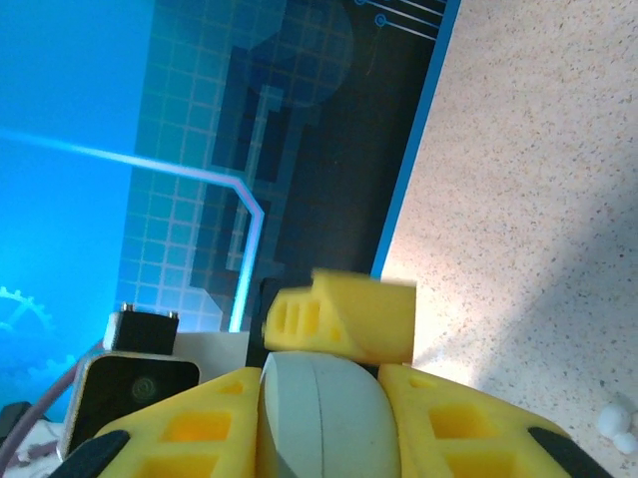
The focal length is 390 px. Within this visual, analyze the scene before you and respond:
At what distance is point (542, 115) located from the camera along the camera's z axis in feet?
1.159

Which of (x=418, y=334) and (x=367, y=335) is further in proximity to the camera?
(x=418, y=334)

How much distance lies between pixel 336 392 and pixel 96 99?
0.614 m

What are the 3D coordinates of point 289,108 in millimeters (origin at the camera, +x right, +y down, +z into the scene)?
(-46, -201, 602)

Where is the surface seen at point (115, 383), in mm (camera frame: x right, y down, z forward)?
(-72, 51, 136)

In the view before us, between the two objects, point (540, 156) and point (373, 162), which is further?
point (373, 162)

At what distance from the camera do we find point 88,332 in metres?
0.627

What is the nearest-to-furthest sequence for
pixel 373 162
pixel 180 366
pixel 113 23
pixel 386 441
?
pixel 386 441 → pixel 180 366 → pixel 113 23 → pixel 373 162

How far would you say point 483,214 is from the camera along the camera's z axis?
16.12 inches

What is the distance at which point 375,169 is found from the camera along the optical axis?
0.655 m

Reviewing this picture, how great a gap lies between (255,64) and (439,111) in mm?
277

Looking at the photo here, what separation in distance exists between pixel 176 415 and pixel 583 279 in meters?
0.307

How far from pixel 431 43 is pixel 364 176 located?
234 millimetres

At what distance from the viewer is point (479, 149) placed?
438 mm

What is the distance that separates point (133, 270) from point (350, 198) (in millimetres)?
370

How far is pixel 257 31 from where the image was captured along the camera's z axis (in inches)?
22.35

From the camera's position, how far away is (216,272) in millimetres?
643

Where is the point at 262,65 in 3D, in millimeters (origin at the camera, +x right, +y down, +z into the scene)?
(-85, -258, 580)

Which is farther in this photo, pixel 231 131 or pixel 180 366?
pixel 231 131

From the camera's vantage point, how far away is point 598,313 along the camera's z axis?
0.266m

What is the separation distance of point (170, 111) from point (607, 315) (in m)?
0.569

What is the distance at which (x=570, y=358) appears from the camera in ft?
0.919

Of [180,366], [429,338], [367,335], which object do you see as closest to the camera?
[367,335]
